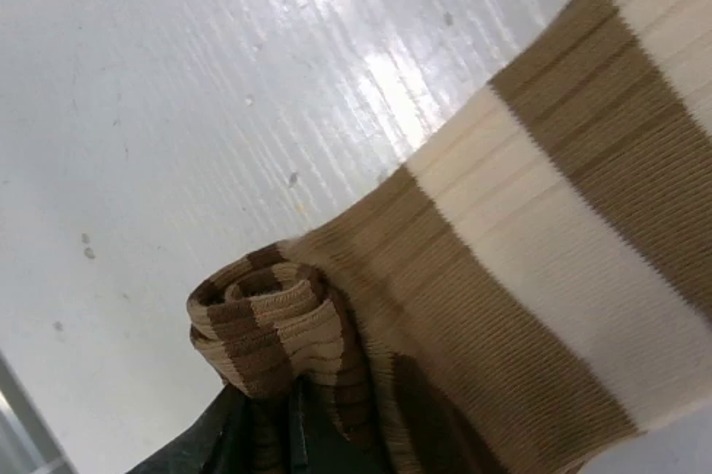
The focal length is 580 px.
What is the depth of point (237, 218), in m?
0.160
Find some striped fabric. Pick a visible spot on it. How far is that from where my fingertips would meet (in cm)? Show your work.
Where the fingertips would meet: at (271, 389), depth ≈ 14.9 cm
Striped fabric: at (531, 299), depth ≈ 12.7 cm
Ahead = object depth - fingertip depth = 12.7 - 14.9 = -2.2 cm
Right of the fingertips ≈ 5.8 cm
Down from the fingertips ≈ -2.3 cm
Distance = √(ahead² + right² + down²) = √((-2.2)² + 5.8² + (-2.3)²) = 6.6 cm
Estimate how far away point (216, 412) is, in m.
0.114
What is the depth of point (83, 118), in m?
0.176
